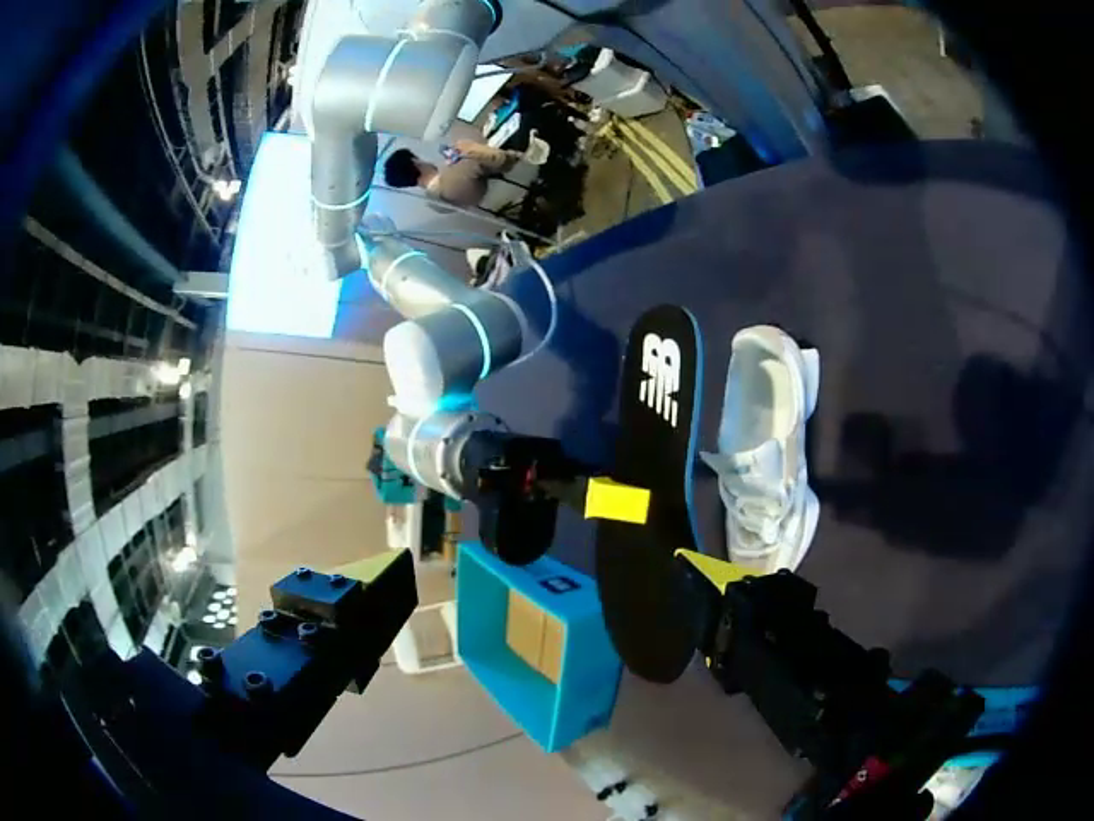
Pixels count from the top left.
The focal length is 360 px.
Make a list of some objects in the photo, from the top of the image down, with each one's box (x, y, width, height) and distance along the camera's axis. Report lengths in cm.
1. white shoe: [523, 130, 27, 36], 164.8 cm
2. white shoe: [701, 325, 118, 248], 24.9 cm
3. blue box: [456, 542, 166, 211], 45.2 cm

